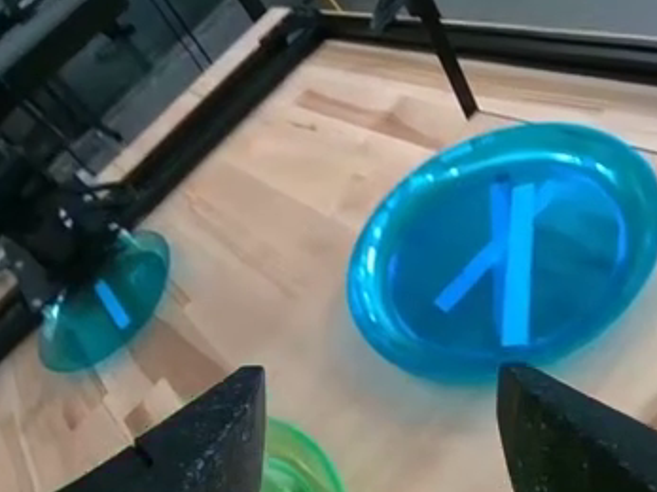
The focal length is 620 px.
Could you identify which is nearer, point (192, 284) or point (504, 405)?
point (504, 405)

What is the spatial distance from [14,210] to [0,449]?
0.220 m

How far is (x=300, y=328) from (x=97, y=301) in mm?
304

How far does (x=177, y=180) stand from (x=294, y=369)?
38.3 cm

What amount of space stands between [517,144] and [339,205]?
0.181 meters

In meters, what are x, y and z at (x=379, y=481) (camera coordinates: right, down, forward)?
(0.023, 0.105, 0.268)

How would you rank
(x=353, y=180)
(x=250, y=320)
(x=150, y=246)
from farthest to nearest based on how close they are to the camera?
1. (x=150, y=246)
2. (x=353, y=180)
3. (x=250, y=320)

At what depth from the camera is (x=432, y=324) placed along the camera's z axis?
0.306m

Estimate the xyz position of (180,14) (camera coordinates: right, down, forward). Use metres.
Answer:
(-0.844, -1.320, 3.611)

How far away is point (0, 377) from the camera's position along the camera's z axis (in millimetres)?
595

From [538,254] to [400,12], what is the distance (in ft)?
1.299

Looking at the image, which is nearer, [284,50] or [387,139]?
[387,139]

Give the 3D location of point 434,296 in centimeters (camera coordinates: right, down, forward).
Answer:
(5.5, 2.6, 31.8)

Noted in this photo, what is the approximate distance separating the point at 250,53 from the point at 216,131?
0.409ft

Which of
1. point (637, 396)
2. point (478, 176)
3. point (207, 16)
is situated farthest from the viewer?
point (207, 16)

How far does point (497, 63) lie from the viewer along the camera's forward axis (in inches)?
19.95

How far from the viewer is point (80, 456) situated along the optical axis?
45.6 cm

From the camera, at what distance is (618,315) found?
0.254m

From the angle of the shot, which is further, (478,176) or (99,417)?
(99,417)

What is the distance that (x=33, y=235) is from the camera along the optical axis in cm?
60.0

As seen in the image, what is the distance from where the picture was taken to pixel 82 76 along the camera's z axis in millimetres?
3597

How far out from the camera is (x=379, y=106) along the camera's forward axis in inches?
21.97

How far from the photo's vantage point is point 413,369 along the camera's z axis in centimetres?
28.5
